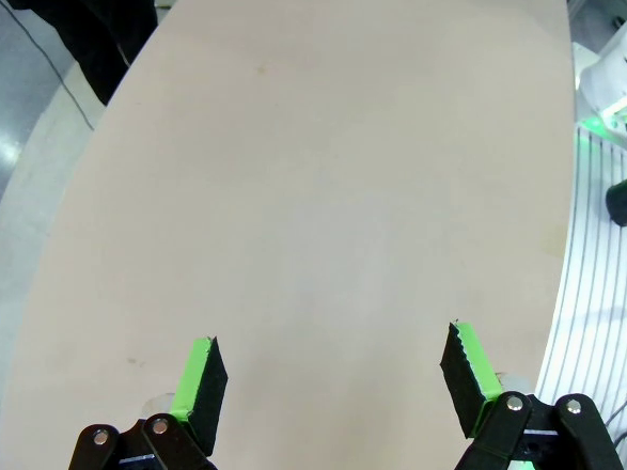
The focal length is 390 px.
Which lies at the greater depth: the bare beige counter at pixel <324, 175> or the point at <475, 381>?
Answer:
The bare beige counter at pixel <324, 175>.
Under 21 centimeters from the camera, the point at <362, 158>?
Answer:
No.
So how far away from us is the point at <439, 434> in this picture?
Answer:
35.4 centimeters.
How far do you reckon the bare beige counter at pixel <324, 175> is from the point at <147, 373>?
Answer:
29.1 centimeters.
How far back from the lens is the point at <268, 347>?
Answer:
38.0 centimeters.
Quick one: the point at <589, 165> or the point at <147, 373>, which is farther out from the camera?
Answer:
The point at <589, 165>.
